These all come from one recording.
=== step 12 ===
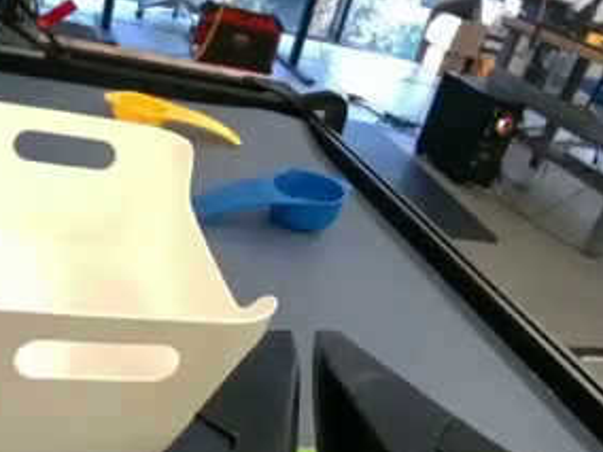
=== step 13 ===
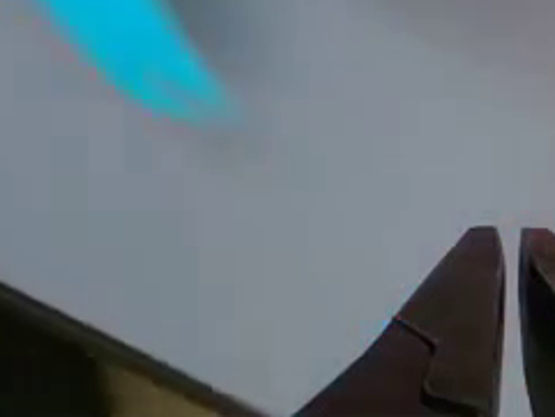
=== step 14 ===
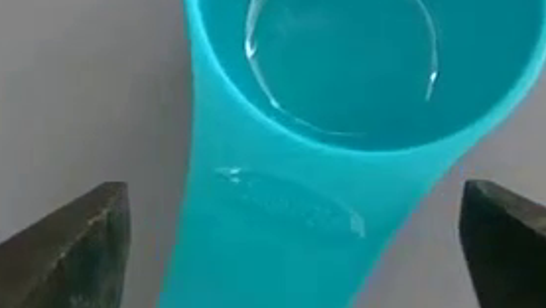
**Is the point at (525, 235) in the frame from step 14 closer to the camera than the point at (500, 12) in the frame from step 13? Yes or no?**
yes

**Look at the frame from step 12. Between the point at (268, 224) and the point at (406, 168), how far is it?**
3.60 m

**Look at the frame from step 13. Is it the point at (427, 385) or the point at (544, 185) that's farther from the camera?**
the point at (544, 185)

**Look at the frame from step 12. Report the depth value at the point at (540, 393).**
0.42 m

